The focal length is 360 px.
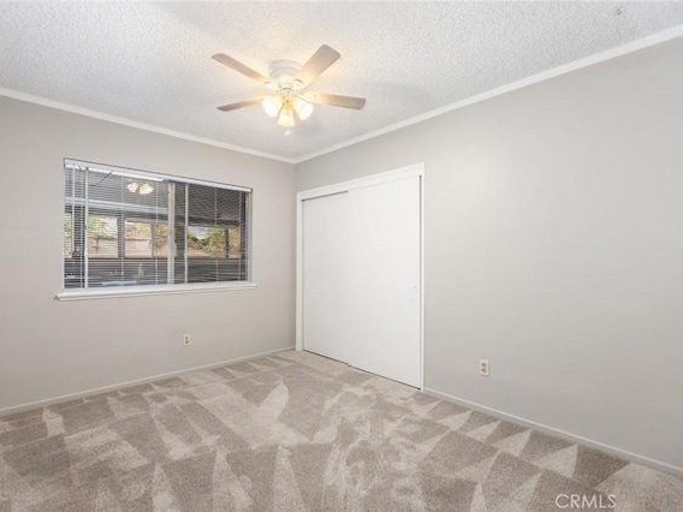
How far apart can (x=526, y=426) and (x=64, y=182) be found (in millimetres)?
4154

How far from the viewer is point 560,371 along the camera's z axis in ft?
8.19

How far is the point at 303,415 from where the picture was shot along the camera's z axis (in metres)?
2.76

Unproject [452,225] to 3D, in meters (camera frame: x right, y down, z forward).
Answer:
(0.95, -0.26, 3.09)

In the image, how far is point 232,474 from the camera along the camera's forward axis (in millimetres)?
2005

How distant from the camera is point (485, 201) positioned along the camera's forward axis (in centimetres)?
289

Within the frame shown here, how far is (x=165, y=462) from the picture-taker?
2100 millimetres

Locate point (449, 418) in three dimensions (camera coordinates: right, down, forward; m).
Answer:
(0.81, 1.24, 2.74)

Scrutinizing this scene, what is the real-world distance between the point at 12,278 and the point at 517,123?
4.06m

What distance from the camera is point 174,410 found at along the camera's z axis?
281 centimetres

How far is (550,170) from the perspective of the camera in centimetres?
255

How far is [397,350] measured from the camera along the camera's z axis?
352 centimetres

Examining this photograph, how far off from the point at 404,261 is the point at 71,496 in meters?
2.85

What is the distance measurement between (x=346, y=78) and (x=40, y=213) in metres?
2.68

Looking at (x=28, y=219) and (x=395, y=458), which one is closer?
(x=395, y=458)

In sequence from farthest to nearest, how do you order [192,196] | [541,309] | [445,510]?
[192,196], [541,309], [445,510]

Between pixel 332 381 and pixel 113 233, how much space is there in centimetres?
252

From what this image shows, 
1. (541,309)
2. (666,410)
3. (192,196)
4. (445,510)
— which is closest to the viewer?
(445,510)

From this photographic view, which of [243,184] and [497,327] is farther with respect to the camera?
[243,184]

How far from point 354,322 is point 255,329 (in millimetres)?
1227

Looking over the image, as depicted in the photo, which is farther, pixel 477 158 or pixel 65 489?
pixel 477 158

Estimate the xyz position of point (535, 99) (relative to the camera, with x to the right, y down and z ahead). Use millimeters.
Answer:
(1392, -1129, 2618)

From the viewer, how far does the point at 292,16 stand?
1.90 metres
